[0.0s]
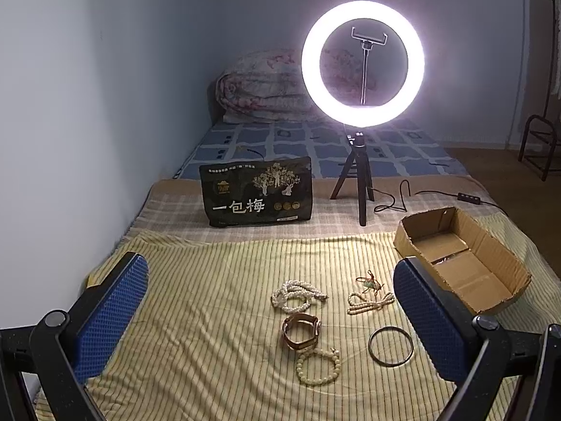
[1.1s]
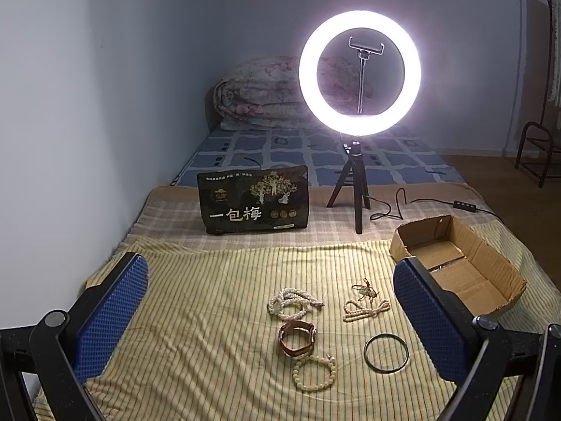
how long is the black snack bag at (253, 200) About 24.0 centimeters.
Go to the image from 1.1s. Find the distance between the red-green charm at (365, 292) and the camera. About 48.3 centimeters.
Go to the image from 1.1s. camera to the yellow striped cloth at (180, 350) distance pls About 38.3 centimeters.
